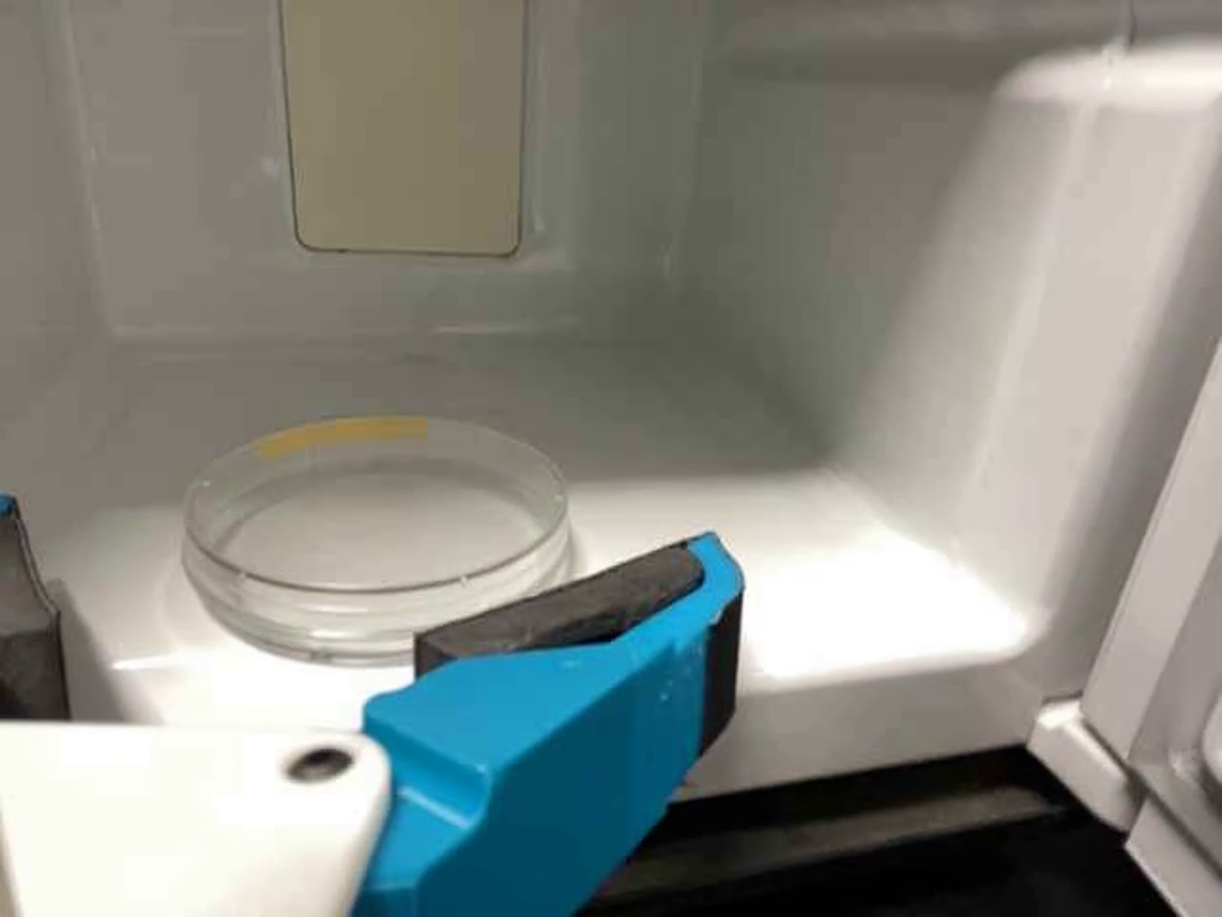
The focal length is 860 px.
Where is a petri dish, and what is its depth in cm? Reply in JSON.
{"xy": [346, 535], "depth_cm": 24.1}
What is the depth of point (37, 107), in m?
0.35
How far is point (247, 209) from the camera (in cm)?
40.1
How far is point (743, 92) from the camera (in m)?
0.39
